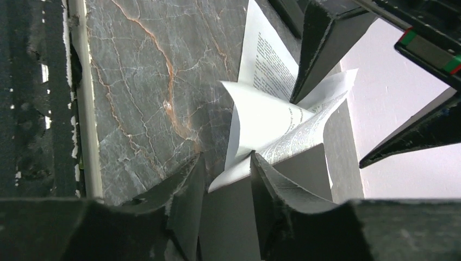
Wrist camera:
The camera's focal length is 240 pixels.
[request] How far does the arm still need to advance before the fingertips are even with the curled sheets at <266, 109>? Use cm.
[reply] Something like 2.7cm.
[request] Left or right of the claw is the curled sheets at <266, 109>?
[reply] Looks like right.
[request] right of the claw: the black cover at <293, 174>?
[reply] yep
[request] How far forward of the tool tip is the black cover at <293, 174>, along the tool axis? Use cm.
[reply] Still 5.1cm.
